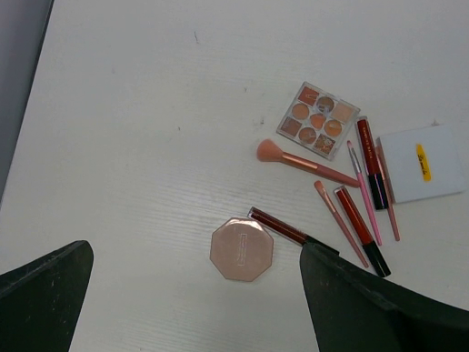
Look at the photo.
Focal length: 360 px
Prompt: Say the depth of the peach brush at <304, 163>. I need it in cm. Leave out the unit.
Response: 38.6

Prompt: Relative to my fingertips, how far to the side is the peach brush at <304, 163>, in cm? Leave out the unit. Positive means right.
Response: 10.7

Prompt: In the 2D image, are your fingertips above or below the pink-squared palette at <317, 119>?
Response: Below.

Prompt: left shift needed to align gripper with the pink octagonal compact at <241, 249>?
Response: No.

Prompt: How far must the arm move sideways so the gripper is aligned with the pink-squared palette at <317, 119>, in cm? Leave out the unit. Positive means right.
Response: 12.4

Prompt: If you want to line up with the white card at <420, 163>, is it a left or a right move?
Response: right

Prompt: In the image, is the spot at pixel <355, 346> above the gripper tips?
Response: No.

